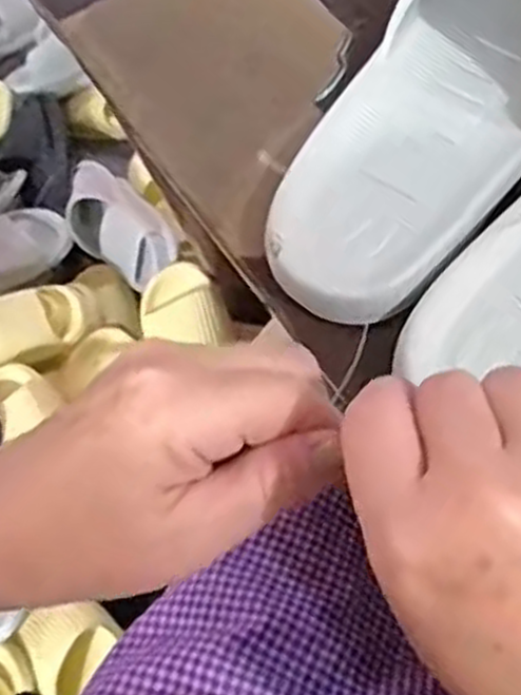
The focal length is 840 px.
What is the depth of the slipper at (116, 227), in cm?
116.8
